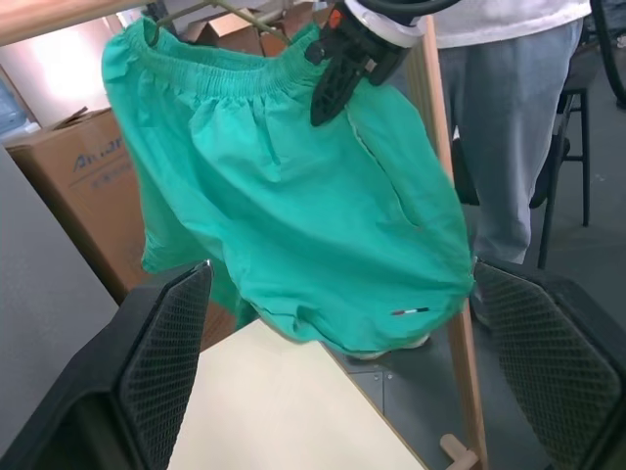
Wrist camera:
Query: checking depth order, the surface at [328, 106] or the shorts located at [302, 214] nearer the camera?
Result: surface at [328, 106]
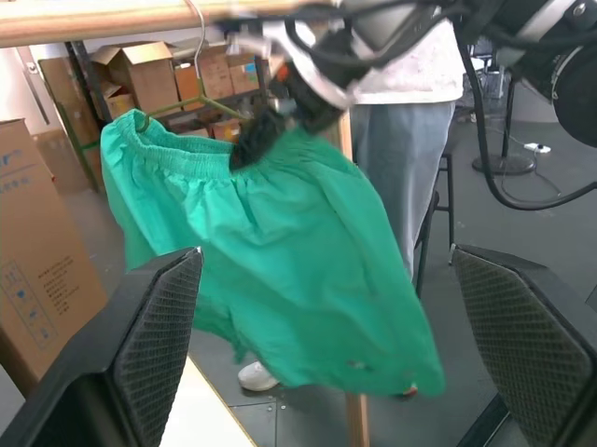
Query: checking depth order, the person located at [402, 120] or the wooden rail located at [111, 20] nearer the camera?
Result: wooden rail
